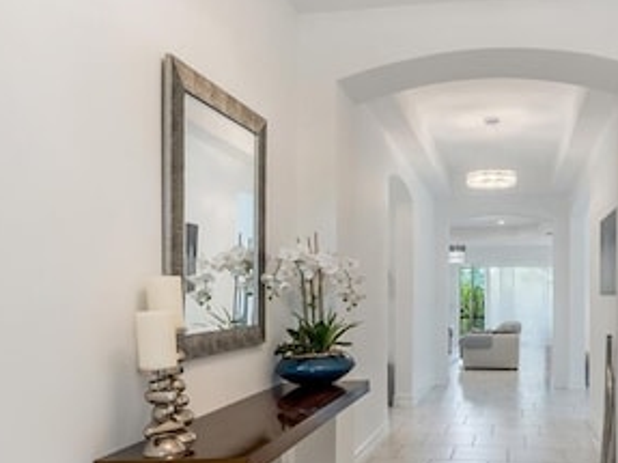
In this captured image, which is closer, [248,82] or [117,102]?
[117,102]

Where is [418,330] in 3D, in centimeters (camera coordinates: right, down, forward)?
(132, 118, 819)

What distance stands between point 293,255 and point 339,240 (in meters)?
0.75

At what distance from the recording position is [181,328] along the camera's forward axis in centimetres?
217

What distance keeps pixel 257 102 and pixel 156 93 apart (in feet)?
2.97

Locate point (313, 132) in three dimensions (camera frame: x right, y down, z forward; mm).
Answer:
(35, -506, 3697)

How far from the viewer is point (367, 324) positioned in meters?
4.65

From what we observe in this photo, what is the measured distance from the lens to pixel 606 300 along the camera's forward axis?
516 cm

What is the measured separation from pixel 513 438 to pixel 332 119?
348cm

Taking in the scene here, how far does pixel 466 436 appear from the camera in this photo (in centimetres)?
586

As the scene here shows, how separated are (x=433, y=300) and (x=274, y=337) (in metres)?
6.47

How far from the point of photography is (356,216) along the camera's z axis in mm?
4346

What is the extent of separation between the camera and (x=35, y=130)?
5.68 ft

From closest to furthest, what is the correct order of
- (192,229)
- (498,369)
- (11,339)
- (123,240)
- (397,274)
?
(11,339) < (123,240) < (192,229) < (397,274) < (498,369)

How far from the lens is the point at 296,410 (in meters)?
2.52

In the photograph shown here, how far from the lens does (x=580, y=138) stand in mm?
6099

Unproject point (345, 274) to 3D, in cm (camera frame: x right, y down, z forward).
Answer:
(17, 19, 308)

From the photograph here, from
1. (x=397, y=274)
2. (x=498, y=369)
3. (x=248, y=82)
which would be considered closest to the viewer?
(x=248, y=82)

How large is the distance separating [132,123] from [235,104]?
2.47 ft

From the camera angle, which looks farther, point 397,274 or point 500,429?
point 397,274

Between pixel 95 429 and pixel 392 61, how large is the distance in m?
2.39

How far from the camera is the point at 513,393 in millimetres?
8452

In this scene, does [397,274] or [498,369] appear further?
[498,369]
